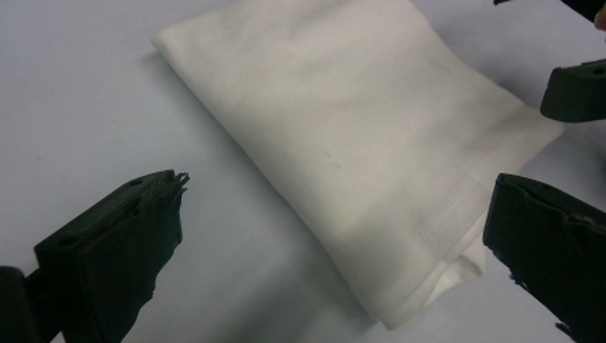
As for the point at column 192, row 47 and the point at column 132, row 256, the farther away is the point at column 192, row 47.
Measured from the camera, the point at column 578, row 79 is eleven centimetres away.
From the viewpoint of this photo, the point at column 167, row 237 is eight centimetres away.
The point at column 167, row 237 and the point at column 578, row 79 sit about fourteen centimetres from each other.
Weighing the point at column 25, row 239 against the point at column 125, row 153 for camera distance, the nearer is the point at column 25, row 239.
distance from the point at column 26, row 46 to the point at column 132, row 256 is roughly sixteen centimetres
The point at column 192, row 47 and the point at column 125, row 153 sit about six centimetres from each other.
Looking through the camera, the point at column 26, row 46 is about fifteen centimetres away.
